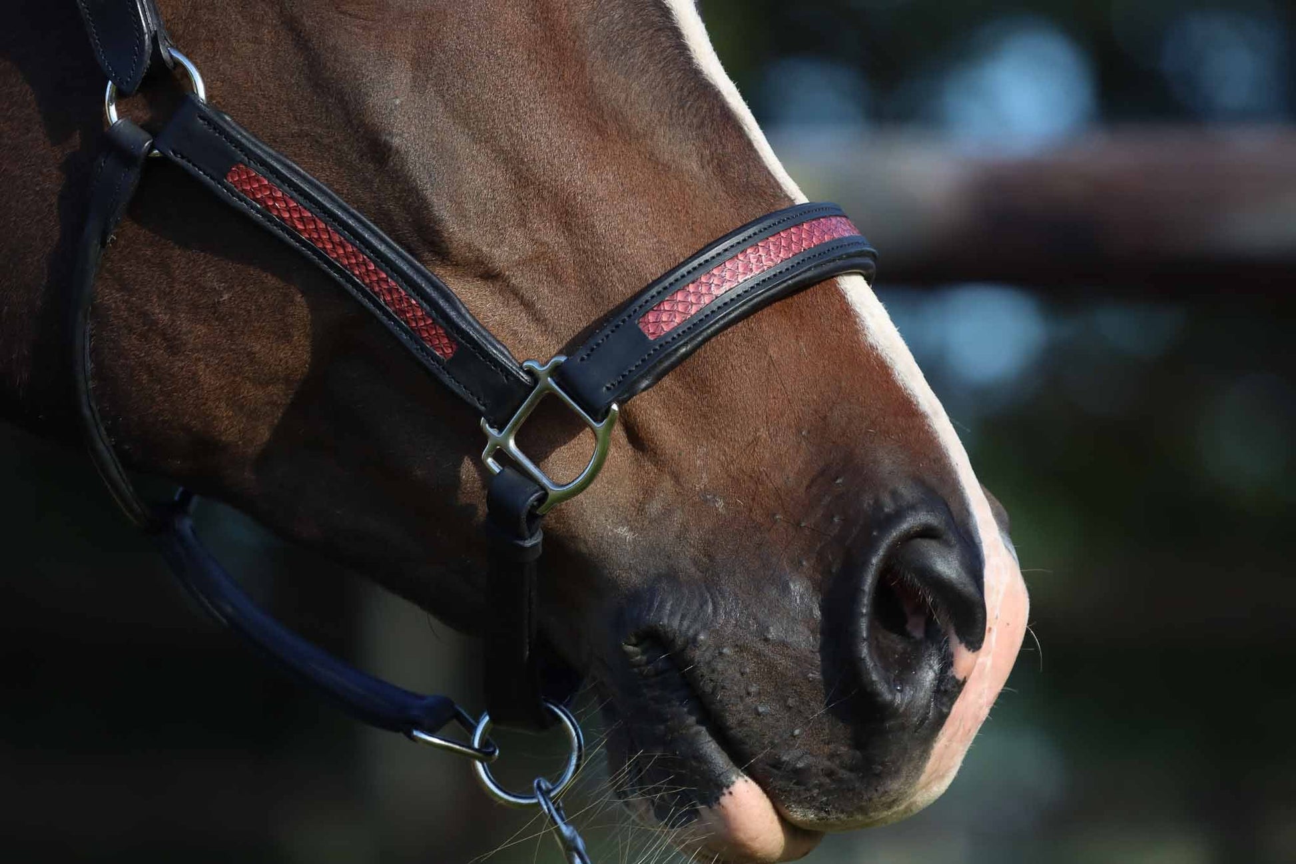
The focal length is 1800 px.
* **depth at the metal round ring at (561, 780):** 85.7 cm
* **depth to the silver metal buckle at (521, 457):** 80.6 cm
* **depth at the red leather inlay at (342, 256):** 81.2 cm
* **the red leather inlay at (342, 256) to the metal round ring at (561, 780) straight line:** 26.7 cm
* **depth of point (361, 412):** 84.0 cm
